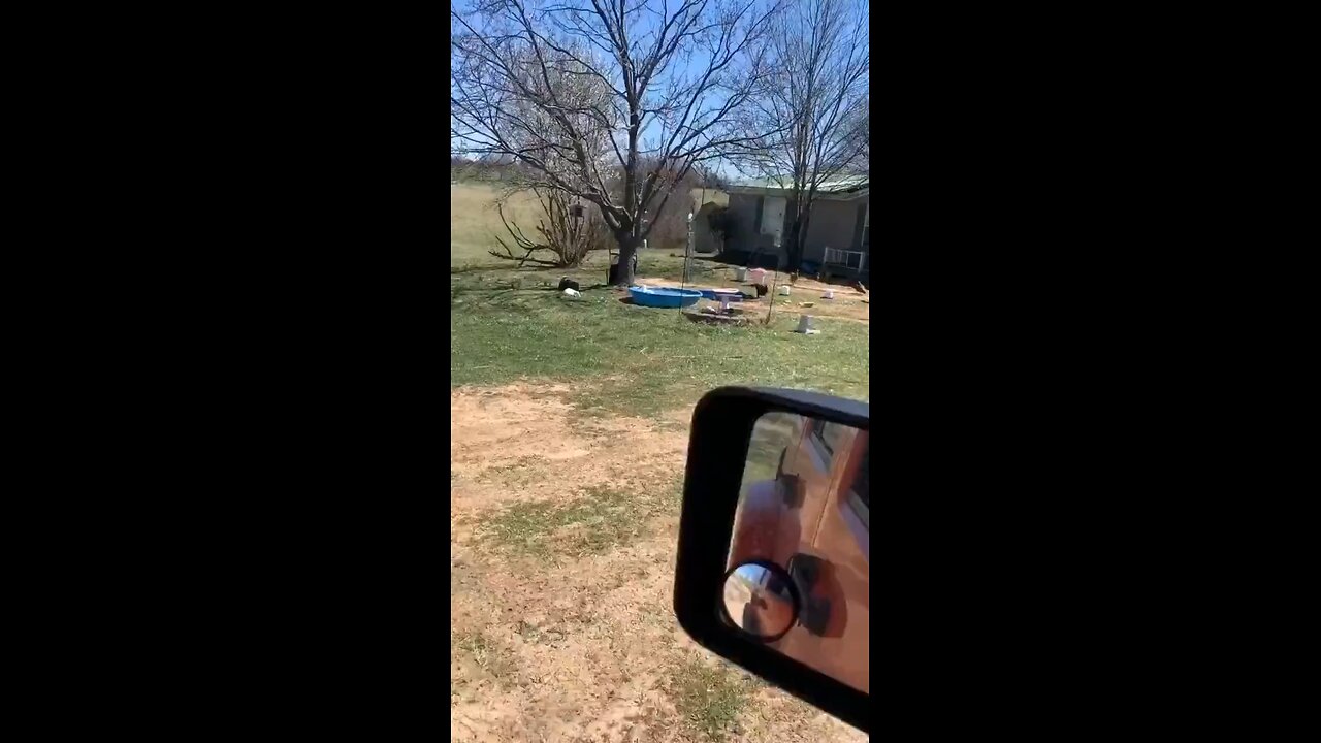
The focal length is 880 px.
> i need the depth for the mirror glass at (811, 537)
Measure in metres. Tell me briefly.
0.720 meters.
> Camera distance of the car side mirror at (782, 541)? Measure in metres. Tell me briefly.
0.720 meters.
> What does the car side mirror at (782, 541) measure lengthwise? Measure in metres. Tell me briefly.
Probably 0.258 meters.
